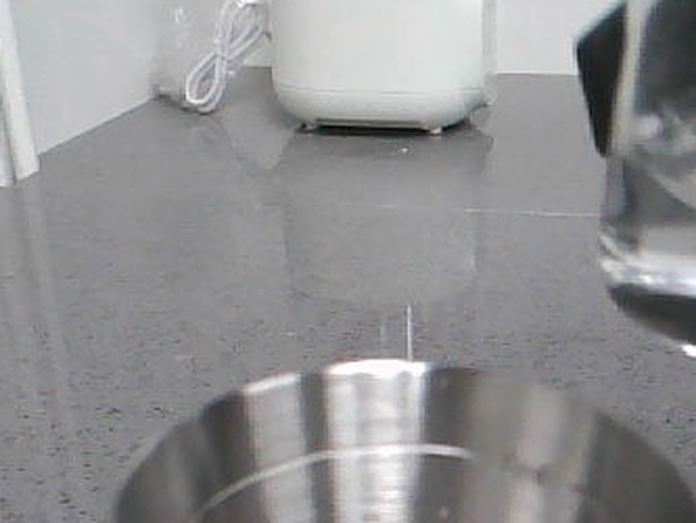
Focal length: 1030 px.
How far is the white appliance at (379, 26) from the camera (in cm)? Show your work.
True size ≈ 20.4 cm
Endpoints: (274, 26), (494, 26)
Size in the image = 494 - 274 = 220 px
Depth = focal length * true size / size in the image = 1030 * 20.4 / 220 = 95.5 cm
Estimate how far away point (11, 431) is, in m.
0.456
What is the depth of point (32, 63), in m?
0.881
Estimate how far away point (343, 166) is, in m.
0.868
